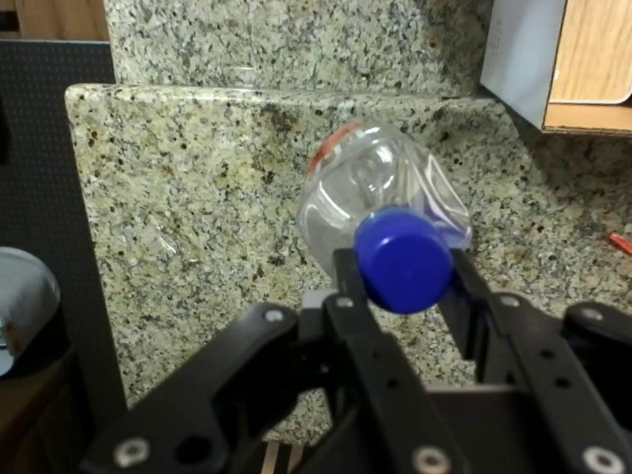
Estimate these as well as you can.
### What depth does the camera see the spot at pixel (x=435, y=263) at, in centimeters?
It's roughly 15.5 cm from the lens.

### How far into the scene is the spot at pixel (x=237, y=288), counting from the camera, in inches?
Looks like 23.5 in.

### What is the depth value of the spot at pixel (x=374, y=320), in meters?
The camera is 0.120 m from the spot at pixel (x=374, y=320).

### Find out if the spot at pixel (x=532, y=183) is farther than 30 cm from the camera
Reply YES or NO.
YES

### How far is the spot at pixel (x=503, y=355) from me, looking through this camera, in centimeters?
11.0 cm.

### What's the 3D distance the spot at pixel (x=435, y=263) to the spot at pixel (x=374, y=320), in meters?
Estimated: 0.044 m.

